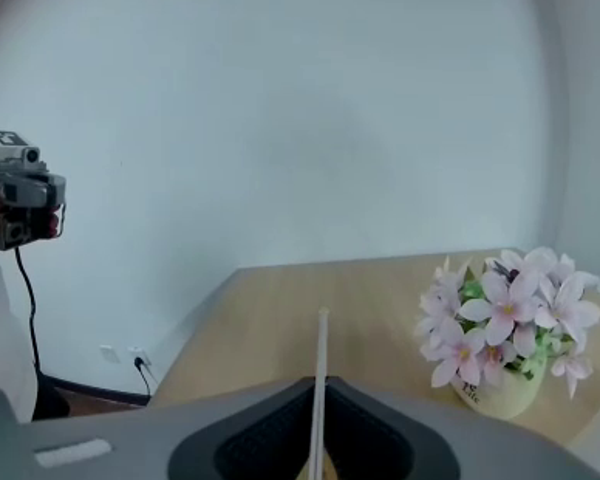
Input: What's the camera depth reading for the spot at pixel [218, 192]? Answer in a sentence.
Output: In camera coordinates, the spot at pixel [218, 192] has a depth of 0.669 meters.
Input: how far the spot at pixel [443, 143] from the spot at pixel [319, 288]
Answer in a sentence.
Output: The spot at pixel [443, 143] and the spot at pixel [319, 288] are 0.550 meters apart.
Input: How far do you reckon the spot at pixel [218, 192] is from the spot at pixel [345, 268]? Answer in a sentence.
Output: A string stretched from the spot at pixel [218, 192] to the spot at pixel [345, 268] would measure 0.425 meters.
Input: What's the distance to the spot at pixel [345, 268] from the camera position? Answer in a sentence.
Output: The spot at pixel [345, 268] lies at roughly 0.636 meters from the camera.
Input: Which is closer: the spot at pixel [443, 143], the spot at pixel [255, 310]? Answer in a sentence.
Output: Of the spot at pixel [443, 143] and the spot at pixel [255, 310], the one in front from the camera's view is the spot at pixel [255, 310].
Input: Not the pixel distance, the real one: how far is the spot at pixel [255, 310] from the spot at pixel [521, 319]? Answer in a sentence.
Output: Between the spot at pixel [255, 310] and the spot at pixel [521, 319], the distance is 0.457 meters.
